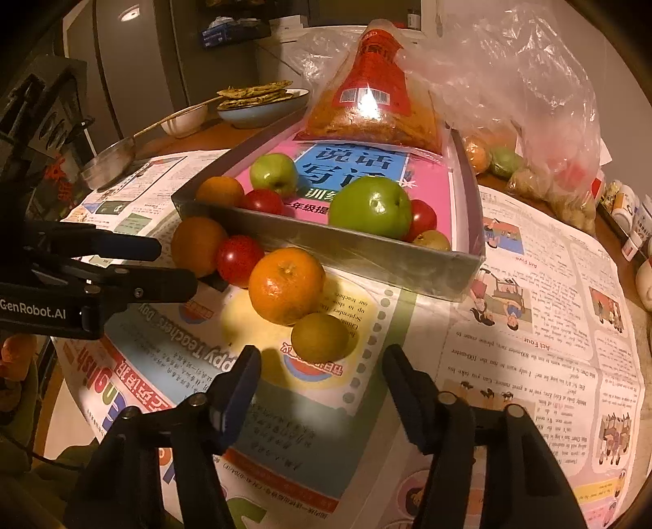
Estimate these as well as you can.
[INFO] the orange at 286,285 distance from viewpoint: 11.7 centimeters
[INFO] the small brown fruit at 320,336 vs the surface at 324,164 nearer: the small brown fruit at 320,336
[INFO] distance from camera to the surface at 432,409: 6.7 centimeters
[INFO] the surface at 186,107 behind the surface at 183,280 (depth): 55.4 centimeters
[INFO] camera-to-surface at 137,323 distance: 14.0 centimeters
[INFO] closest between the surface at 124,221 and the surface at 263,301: the surface at 263,301
